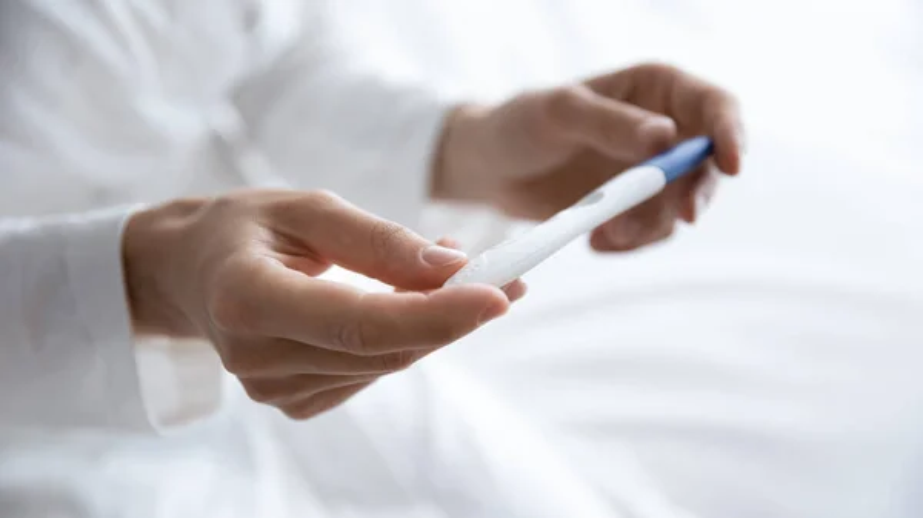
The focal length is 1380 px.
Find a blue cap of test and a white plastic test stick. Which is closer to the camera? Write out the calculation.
Blue cap of test: pixel (682, 157), depth: about 60.6 cm
White plastic test stick: pixel (583, 217), depth: about 50.8 cm
Compare the depths: 50.8 < 60.6
Closer to the camera: white plastic test stick
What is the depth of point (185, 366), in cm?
58.0
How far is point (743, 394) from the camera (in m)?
0.656
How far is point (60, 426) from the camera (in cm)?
57.8
